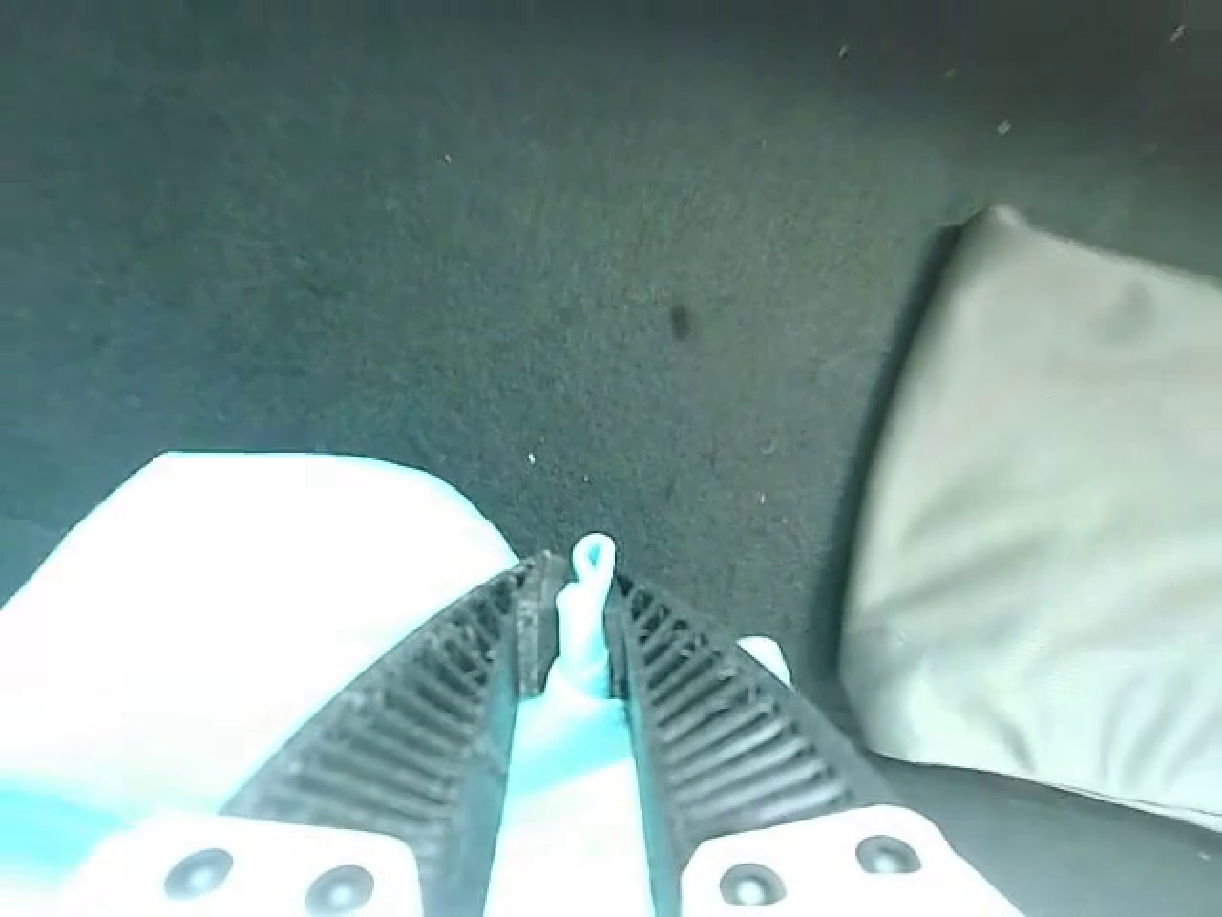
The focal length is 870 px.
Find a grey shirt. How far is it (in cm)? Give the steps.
Pixel: (1051, 575)
Edge pixels: (1031, 228), (1031, 778)
Span in the image = 778 − 228 = 550 px
Real span ≈ 16.0 cm
Distance = focal length × real span / span in the image = 870 × 16.0 / 550 = 25.3 cm
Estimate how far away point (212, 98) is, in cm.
26.4
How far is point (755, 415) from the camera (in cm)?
26.5
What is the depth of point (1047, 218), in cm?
26.5
